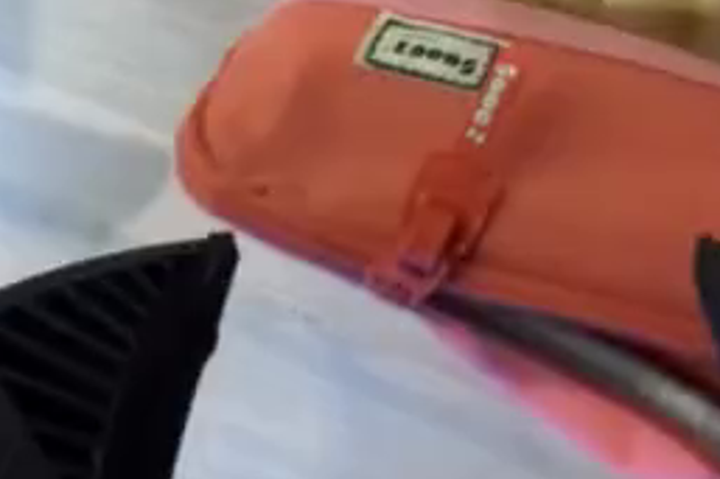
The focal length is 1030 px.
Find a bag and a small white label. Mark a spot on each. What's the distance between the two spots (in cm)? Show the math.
Bag: at (488, 152), depth ≈ 24.0 cm
Small white label: at (427, 51), depth ≈ 26.3 cm
Gap in the image plane ≈ 3.0 cm
Depth gap = 26.3 - 24.0 = 2.3 cm
Distance = sqrt(gap in the image plane^2 + depth gap^2) = sqrt(3.0^2 + 2.3^2) = 3.8 cm
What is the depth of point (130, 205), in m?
0.368
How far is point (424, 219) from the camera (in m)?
0.224
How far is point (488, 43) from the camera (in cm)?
26.5
